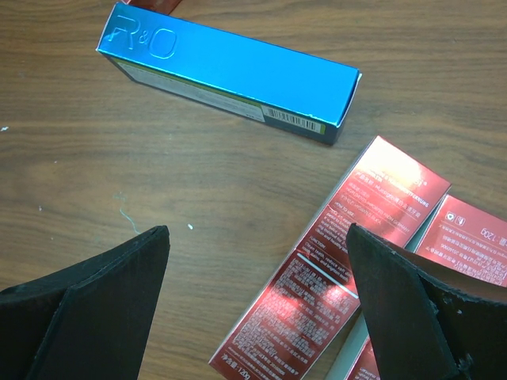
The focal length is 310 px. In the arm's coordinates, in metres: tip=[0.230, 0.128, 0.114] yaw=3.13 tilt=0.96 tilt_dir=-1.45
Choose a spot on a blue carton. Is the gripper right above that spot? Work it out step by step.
Blue carton: at (298, 93)
Spot straight below the gripper: (282, 225)
Gap right in the picture ~ 0.017 m
Gap up in the picture ~ 0.087 m
Picture right, in the arm's axes = (cos(yaw), sin(yaw)) = (cos(3.13), sin(3.13)) = (-1.000, 0.012)
Picture up, in the arm's axes = (-sin(yaw), cos(yaw)) = (-0.012, -1.000)
Move = gap right * picture right + gap up * picture up = 0.017 * (-1.000, 0.012) + 0.087 * (-0.012, -1.000) = (-0.018, -0.087) m
Target = tip + move = (0.230, 0.128) + (-0.018, -0.087) = (0.212, 0.041) m
Length of the move = sqrt((-0.018)**2 + (-0.087)**2) = 0.089 m
Lined up (within 0.02 m)? 0.089 >= 0.02, so no
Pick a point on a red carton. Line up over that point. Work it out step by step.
Red carton: at (388, 193)
Spot straight below the gripper: (282, 225)
Gap right in the picture ~ 0.073 m
Gap up in the picture ~ 0.022 m
Picture right, in the arm's axes = (cos(yaw), sin(yaw)) = (cos(3.13), sin(3.13)) = (-1.000, 0.012)
Picture up, in the arm's axes = (-sin(yaw), cos(yaw)) = (-0.012, -1.000)
Move = gap right * picture right + gap up * picture up = 0.073 * (-1.000, 0.012) + 0.022 * (-0.012, -1.000) = (-0.073, -0.021) m
Target = tip + move = (0.230, 0.128) + (-0.073, -0.021) = (0.157, 0.107) m
Length of the move = sqrt((-0.073)**2 + (-0.021)**2) = 0.076 m
Lined up before the move (within 0.02 m)? 0.076 >= 0.02, so no
